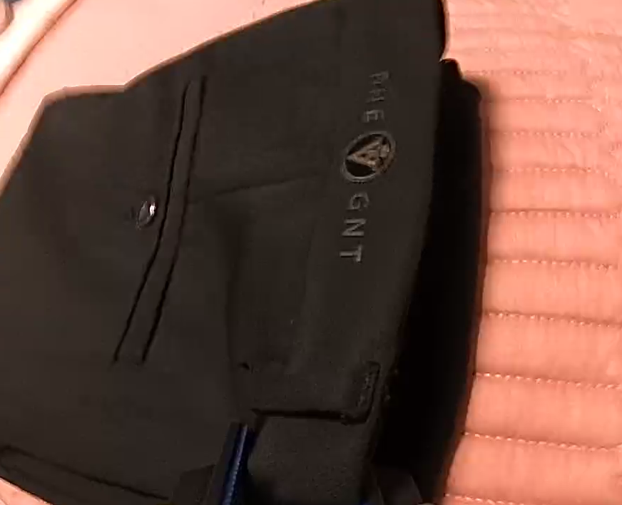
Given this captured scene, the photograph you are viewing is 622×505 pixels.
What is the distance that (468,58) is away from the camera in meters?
0.221

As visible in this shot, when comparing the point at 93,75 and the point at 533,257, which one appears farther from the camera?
the point at 93,75

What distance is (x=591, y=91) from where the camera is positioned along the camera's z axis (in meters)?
0.180

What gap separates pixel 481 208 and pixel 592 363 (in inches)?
2.96

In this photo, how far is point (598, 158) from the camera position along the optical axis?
0.535ft

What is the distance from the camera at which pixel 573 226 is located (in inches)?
6.12

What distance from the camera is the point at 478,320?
0.506ft

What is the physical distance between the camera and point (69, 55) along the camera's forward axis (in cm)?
61.0

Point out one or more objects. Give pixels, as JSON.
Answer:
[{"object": "pants", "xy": [182, 259]}, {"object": "grey logo", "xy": [367, 159]}]

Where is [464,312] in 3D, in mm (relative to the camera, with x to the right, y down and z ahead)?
(55, 20, 152)

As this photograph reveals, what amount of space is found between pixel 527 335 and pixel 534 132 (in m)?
0.097

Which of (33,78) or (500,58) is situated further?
(33,78)

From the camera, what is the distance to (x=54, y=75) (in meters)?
0.589

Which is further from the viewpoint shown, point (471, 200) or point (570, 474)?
point (471, 200)

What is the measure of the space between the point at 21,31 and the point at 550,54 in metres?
1.248

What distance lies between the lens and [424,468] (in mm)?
129

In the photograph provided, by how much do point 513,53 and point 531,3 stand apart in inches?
2.40

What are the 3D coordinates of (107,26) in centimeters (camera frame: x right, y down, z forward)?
(-30.9, -37.1, 58.5)
